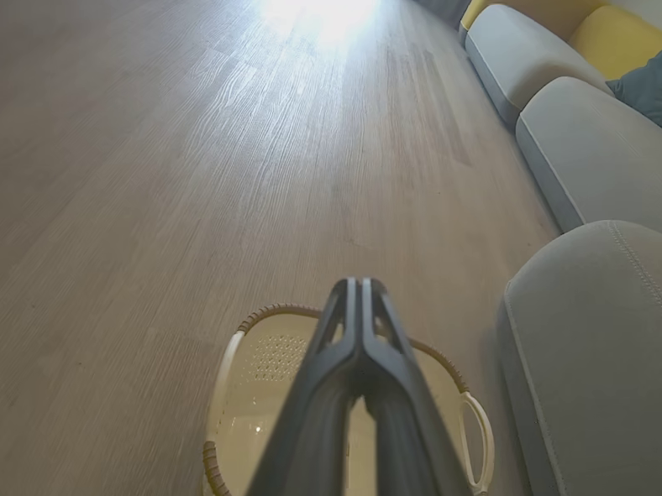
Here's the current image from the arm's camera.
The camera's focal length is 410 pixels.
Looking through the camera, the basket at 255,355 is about 49.8 cm away.
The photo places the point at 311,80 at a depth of 131.1 cm.
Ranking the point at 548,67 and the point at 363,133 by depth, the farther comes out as the point at 548,67.
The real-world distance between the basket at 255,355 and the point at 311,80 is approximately 104.9 cm.
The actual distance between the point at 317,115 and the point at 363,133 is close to 14.1 cm.
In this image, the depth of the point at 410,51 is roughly 203.9 cm.
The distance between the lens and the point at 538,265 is 68.5 cm.
